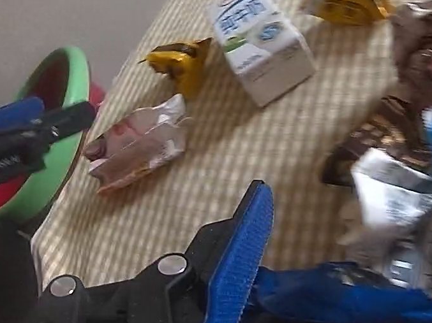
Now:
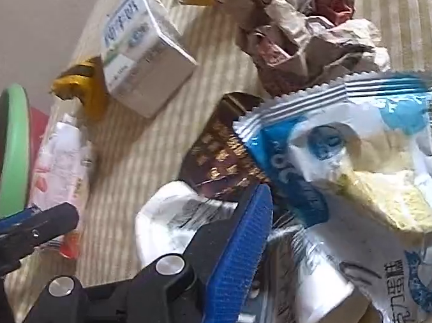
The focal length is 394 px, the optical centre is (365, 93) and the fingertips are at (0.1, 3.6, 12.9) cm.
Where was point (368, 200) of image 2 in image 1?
out of view
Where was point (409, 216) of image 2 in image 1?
out of view
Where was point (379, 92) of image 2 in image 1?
out of view
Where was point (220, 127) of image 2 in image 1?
[380, 120]
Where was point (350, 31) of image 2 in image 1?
out of view
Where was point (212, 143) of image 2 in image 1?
[374, 130]
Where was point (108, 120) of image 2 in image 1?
[201, 103]
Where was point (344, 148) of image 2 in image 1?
out of view
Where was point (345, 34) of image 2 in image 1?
out of view
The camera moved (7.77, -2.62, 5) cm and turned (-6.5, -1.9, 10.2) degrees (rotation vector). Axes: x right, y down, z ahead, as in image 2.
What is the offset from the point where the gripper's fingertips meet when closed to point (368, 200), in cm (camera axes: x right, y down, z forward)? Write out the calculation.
In image 1: out of view, so can't triangulate
Depth by eye ≈ 11.8 cm
Right of the camera = (x − centre x) × depth / focal length = (368 − 365) × 11.8 / 394 = 0.1 cm
Down from the camera = (y − centre y) × depth / focal length = (200 − 93) × 11.8 / 394 = 3.2 cm
From the fingertips = (right, down, depth) − fingertips = (0.1, 3.2, 11.8) − (0.1, 3.6, 12.9) = (0.0, -0.4, -1.1) cm
Is that point where the fingertips would close? yes
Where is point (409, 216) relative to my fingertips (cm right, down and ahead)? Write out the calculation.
In image 1: out of view, so can't triangulate
Depth by eye ≈ 11.5 cm
Right of the camera ≈ 1.3 cm
Down from the camera ≈ 3.8 cm
From the fingertips = (right, down, depth) − fingertips = (1.3, 3.8, 11.5) − (0.1, 3.6, 12.9) = (1.2, 0.2, -1.4) cm
Is that point where the fingertips would close? yes
